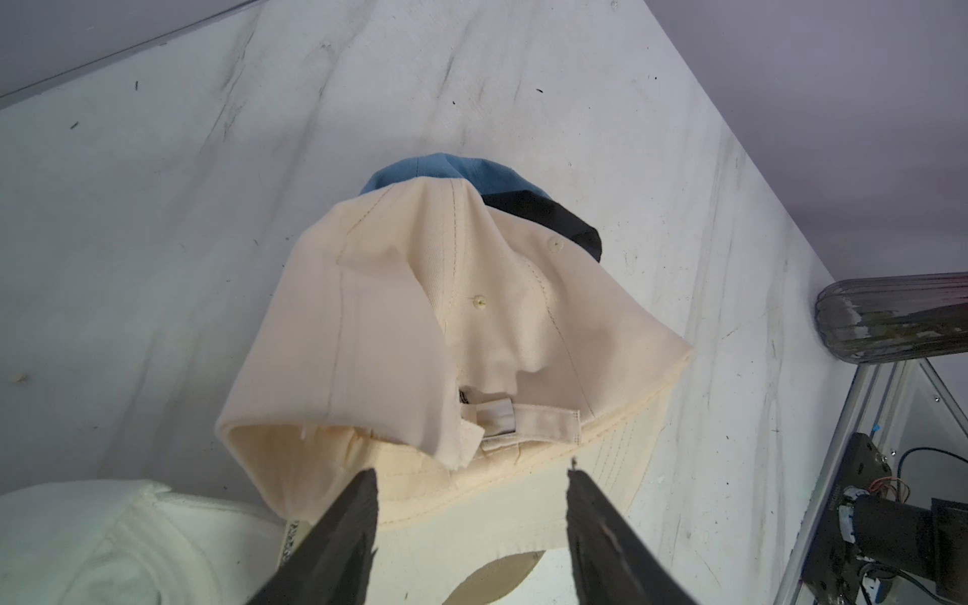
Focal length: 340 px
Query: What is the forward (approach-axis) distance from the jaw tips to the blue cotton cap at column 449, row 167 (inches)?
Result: around 8.2 inches
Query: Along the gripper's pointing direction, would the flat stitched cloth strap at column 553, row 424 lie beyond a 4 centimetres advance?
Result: yes
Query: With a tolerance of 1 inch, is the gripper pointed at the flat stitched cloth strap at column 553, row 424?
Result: no
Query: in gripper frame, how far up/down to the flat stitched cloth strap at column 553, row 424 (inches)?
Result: 2.0 inches down
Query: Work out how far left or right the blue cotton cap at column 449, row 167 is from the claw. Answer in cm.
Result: 2.0 centimetres left
